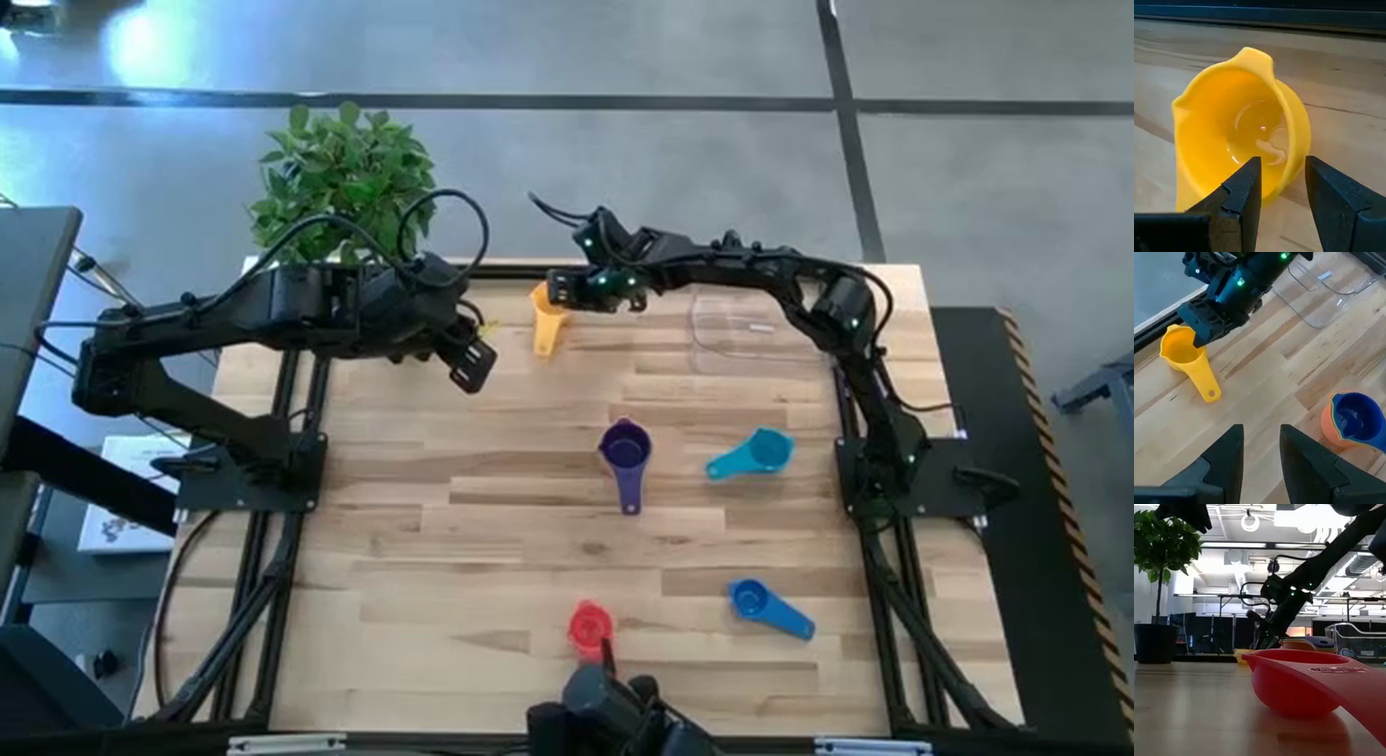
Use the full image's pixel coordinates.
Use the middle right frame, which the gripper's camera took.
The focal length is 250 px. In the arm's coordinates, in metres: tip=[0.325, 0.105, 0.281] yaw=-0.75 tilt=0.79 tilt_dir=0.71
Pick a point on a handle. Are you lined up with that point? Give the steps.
Handle: at (1204, 383)
Spot straight below the gripper: (1228, 489)
Offset right in the image ≈ -0.043 m
Offset up in the image ≈ 0.152 m
Image right, in the arm's axes = (cos(yaw), sin(yaw)) = (cos(-0.75), sin(-0.75)) = (0.732, -0.682)
Image up, in the arm's axes = (-sin(yaw), cos(yaw)) = (0.682, 0.732)
Move = offset right * image right + offset up * image up = -0.043 * (0.732, -0.682) + 0.152 * (0.682, 0.732) = (0.072, 0.141) m
Target = tip + move = (0.325, 0.105) + (0.072, 0.141) = (0.397, 0.246) m
Length of the move = sqrt(0.072^2 + 0.141^2) = 0.158 m
Lined up (within 0.02 m)? 0.158 >= 0.02, so no
